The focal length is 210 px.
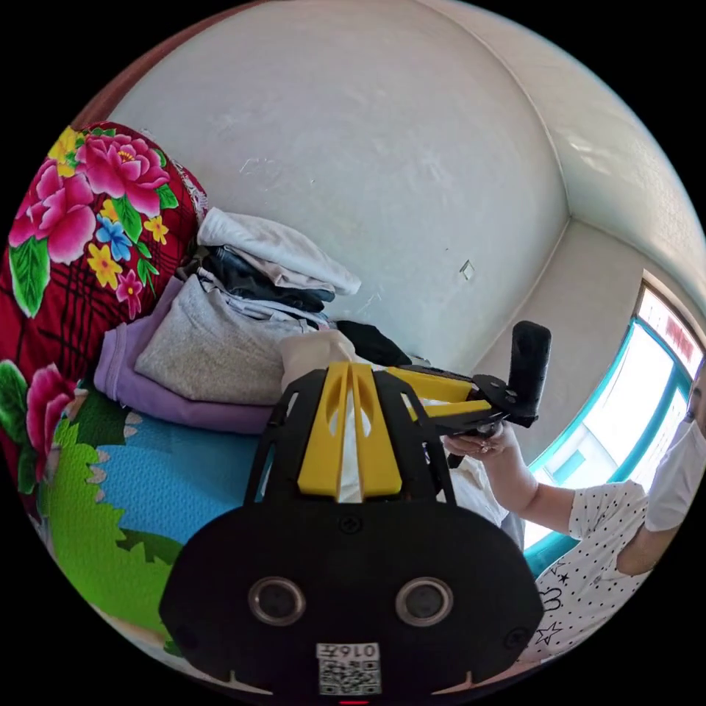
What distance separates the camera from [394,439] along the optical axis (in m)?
0.075

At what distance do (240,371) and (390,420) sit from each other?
0.901 ft

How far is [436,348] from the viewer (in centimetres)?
152.9

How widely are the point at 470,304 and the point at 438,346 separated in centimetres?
39.8

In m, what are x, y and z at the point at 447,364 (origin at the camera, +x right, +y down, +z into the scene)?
(0.824, 0.051, 1.727)

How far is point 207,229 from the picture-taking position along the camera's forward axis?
11.98 inches

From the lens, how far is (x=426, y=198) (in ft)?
2.590

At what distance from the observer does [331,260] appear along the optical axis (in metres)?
0.575

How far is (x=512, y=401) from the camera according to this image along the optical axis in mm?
165

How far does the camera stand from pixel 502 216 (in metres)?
0.943

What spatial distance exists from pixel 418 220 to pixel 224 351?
1016mm

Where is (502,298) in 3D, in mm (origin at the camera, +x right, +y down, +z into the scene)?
(1262, -513, 1456)

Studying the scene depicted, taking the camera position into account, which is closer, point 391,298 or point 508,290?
point 391,298

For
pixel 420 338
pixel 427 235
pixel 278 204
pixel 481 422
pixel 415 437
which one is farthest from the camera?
pixel 420 338

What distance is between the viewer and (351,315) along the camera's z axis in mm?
1081

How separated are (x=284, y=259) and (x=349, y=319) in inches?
26.54

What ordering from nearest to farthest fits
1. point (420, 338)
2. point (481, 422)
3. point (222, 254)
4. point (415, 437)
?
point (415, 437) → point (481, 422) → point (222, 254) → point (420, 338)

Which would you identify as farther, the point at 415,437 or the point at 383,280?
the point at 383,280

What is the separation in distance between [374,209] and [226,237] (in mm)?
689

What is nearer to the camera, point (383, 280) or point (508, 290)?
point (383, 280)

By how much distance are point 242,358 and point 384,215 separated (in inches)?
34.28

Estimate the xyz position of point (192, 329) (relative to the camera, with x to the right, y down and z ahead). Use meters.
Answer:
(-0.253, -0.046, 0.264)

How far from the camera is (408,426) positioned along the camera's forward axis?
7.9cm
